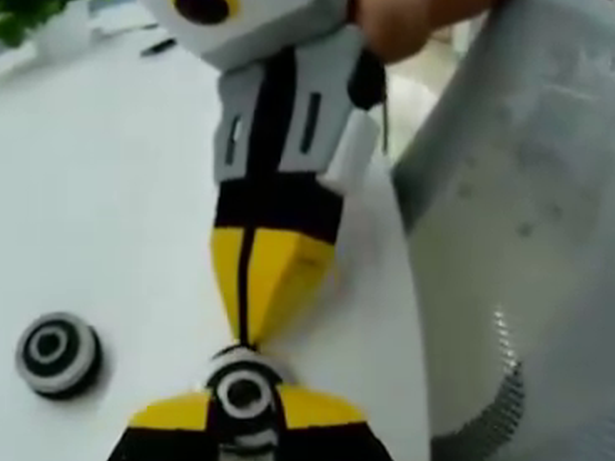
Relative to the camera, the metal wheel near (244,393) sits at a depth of 12.5 cm.
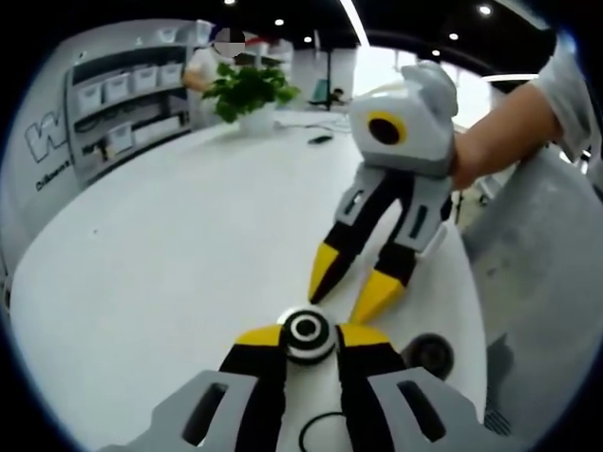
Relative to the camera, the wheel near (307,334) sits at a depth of 11.8 cm.
